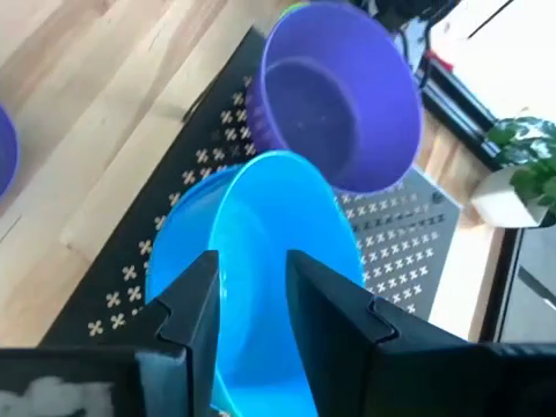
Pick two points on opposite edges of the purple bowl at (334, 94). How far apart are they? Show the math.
True span: about 11.5 cm
Opposite edges: (262, 56), (421, 134)
Apparent span = sqrt((421 - 262)^2 + (134 - 56)^2) = 177 px
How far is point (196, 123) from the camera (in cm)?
23.1
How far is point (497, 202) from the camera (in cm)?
52.4
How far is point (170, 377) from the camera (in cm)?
4.8
